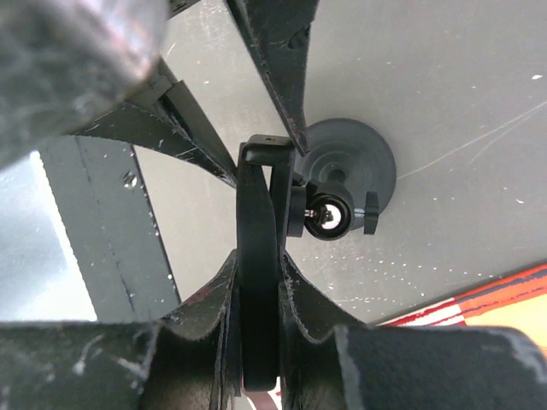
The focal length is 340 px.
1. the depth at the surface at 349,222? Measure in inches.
6.9 inches
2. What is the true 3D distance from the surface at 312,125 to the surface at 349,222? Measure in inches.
6.9 inches
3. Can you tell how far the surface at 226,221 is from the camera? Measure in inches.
14.6 inches
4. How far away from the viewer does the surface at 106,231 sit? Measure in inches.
15.5 inches
